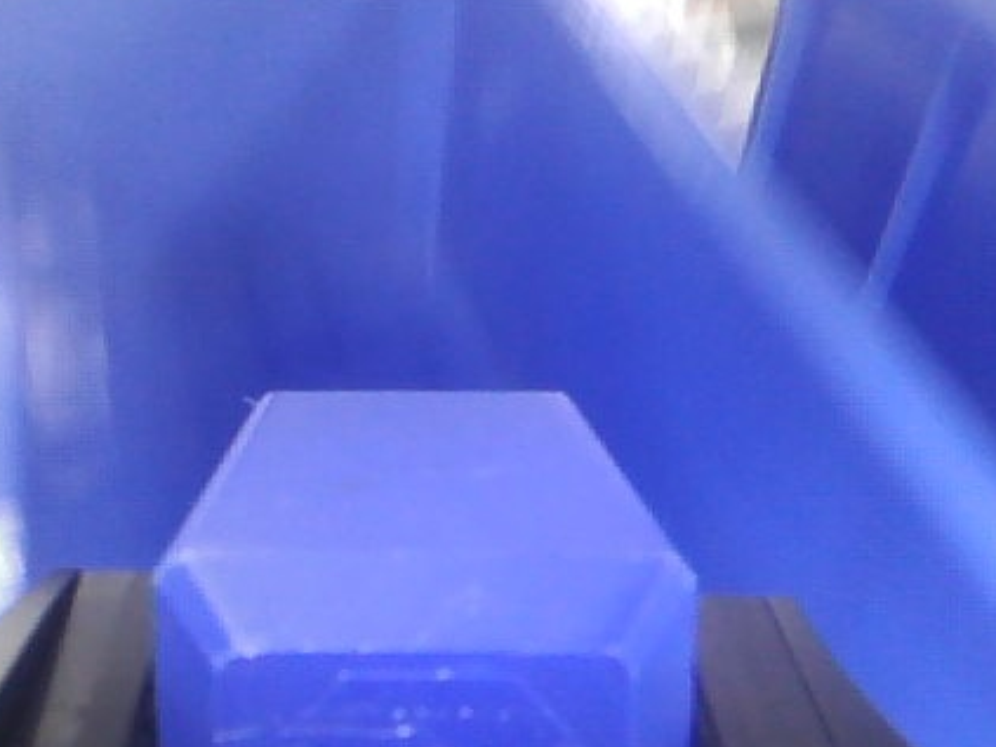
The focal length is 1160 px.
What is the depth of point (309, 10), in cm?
44.9
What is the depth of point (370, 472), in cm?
10.8
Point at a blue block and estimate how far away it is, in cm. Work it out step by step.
Pixel: (429, 606)
Edge pixels: (161, 710), (688, 710)
Size in the image = 688 − 161 = 527 px
Actual size ≈ 4.1 cm
Depth = focal length × actual size / size in the image = 1160 × 4.1 / 527 = 9.0 cm
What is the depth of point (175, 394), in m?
0.456
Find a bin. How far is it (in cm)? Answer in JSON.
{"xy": [74, 182], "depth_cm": 47.3}
